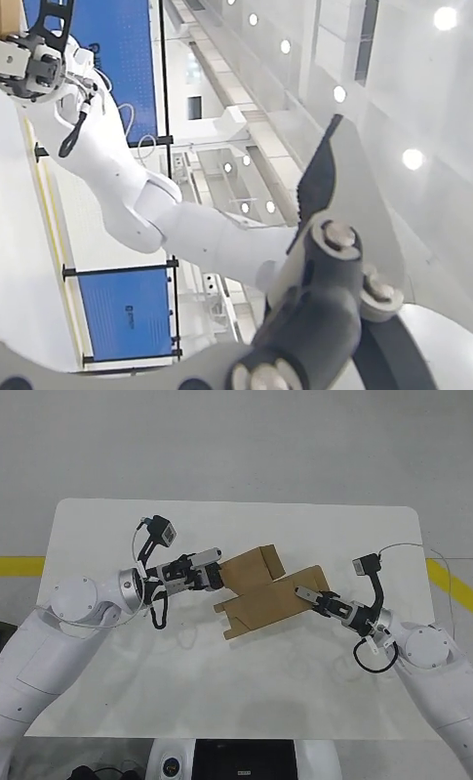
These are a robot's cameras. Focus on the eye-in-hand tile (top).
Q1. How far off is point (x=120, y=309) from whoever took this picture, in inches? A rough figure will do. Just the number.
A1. 160

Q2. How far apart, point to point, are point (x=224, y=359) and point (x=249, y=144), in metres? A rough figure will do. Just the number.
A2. 6.78

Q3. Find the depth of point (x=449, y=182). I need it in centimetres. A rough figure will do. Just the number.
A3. 478

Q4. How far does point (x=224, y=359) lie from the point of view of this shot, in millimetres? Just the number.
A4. 69

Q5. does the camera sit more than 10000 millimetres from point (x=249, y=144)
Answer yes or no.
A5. No

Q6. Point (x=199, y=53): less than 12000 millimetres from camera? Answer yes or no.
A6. Yes

